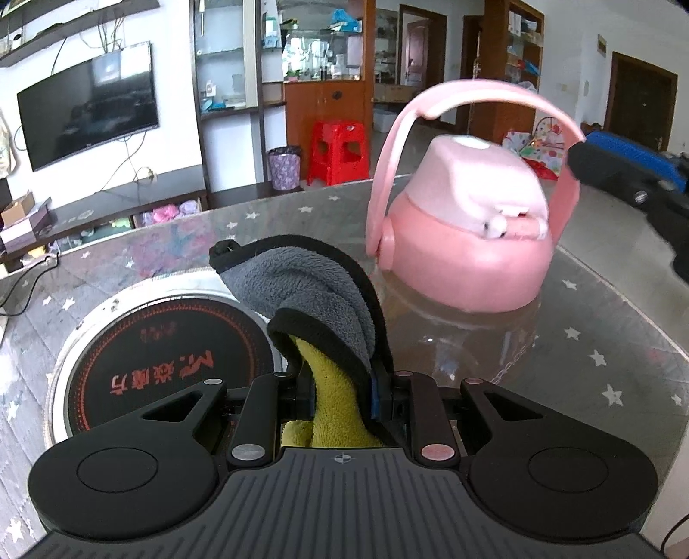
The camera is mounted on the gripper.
### Need depth of the spot at pixel (x=335, y=169) from the camera.
The spot at pixel (x=335, y=169) sits about 2.14 meters away.

### Note to self: check how much farther the spot at pixel (x=355, y=133) is from the camera than the spot at pixel (x=223, y=108).
It's 0.42 meters deeper.

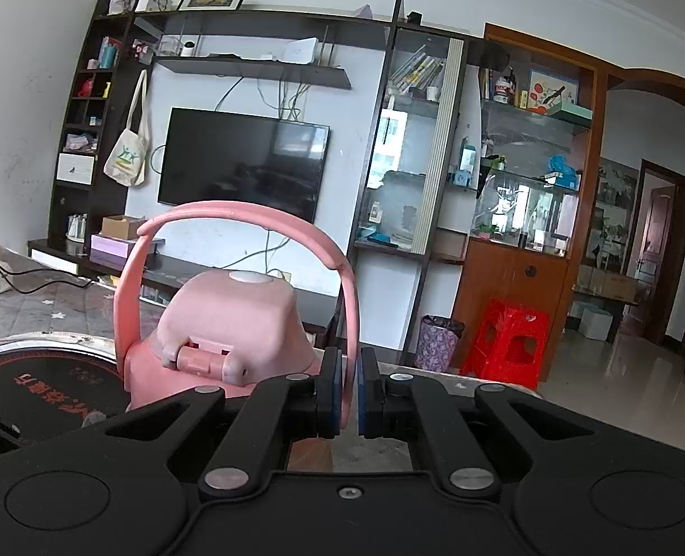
### Need depth of the spot at pixel (x=15, y=337) from the camera.
The spot at pixel (x=15, y=337) sits about 0.43 meters away.

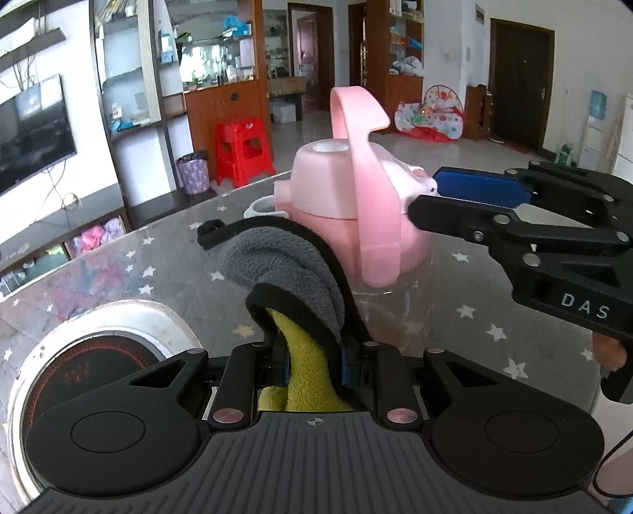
### Need depth of the spot at pixel (x=225, y=29) from the camera.
The spot at pixel (x=225, y=29) sits about 1.90 meters away.

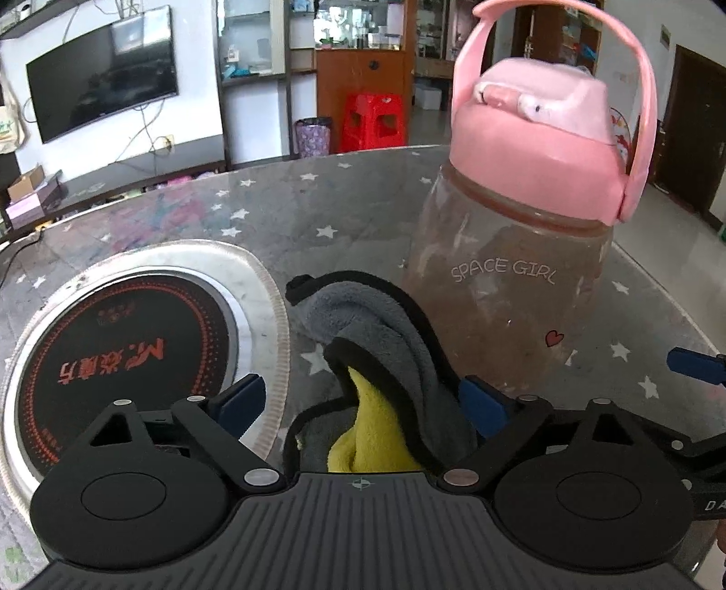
### Need depth of the spot at pixel (x=371, y=42) from the camera.
The spot at pixel (x=371, y=42) sits about 1.99 meters away.

